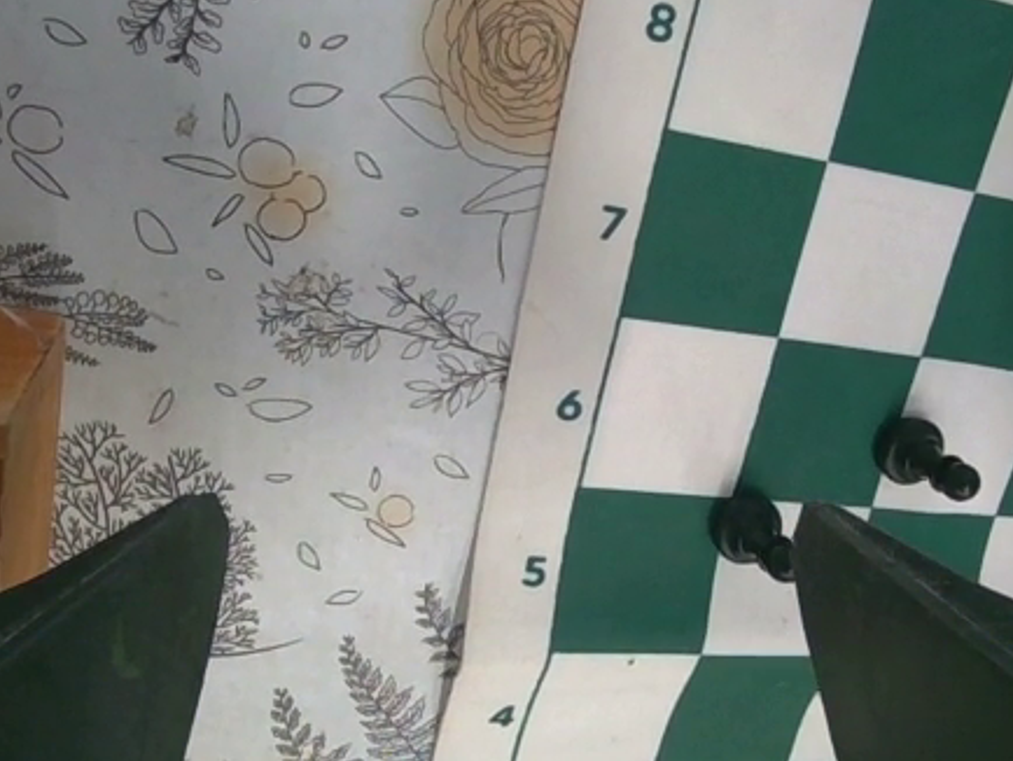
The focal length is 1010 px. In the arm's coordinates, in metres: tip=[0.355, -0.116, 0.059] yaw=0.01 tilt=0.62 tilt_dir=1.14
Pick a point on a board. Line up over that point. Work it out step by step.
Board: pixel (993, 162)
Where the gripper would land: (437, 407)
Offset right in the image ≈ 0.119 m
Offset up in the image ≈ 0.045 m
Image right, in the arm's axes = (cos(yaw), sin(yaw)) = (cos(0.01), sin(0.01)) = (1.000, 0.010)
Image up, in the arm's axes = (-sin(yaw), cos(yaw)) = (-0.010, 1.000)
Move = offset right × image right + offset up × image up = 0.119 × (1.000, 0.010) + 0.045 × (-0.010, 1.000) = (0.119, 0.046) m
Target = tip + move = (0.355, -0.116) + (0.119, 0.046) = (0.474, -0.070) m
Distance to move = √(0.119² + 0.046²) = 0.128 m
Lined up before the move (within 0.02 m)? 0.128 ≥ 0.02, so no
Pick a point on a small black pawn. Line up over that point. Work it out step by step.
Small black pawn: pixel (745, 524)
Where the gripper would land: (437, 407)
Offset right in the image ≈ 0.065 m
Offset up in the image ≈ -0.031 m
Image right, in the arm's axes = (cos(yaw), sin(yaw)) = (cos(0.01), sin(0.01)) = (1.000, 0.010)
Image up, in the arm's axes = (-sin(yaw), cos(yaw)) = (-0.010, 1.000)
Move = offset right × image right + offset up × image up = 0.065 × (1.000, 0.010) + (-0.031) × (-0.010, 1.000) = (0.065, -0.030) m
Target = tip + move = (0.355, -0.116) + (0.065, -0.030) = (0.420, -0.146) m
Distance to move = √(0.065² + (-0.030)²) = 0.072 m
Lined up before the move (within 0.02 m)? 0.072 ≥ 0.02, so no
